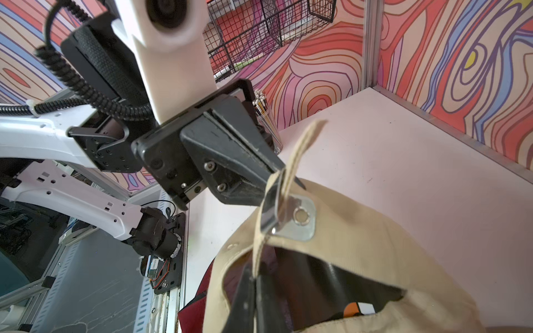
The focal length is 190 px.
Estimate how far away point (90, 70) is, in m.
0.147
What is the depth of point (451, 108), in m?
0.452
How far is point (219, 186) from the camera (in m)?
0.145
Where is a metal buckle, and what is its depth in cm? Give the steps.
Position in the image: (289, 221)
Opposite edges: (264, 199), (316, 210)
Apparent size = sqrt((316 - 264)^2 + (210 - 199)^2) = 53 px
Physical size ≈ 2.4 cm
Distance from the camera = focal length * physical size / apparent size = 190 * 2.4 / 53 = 8.6 cm
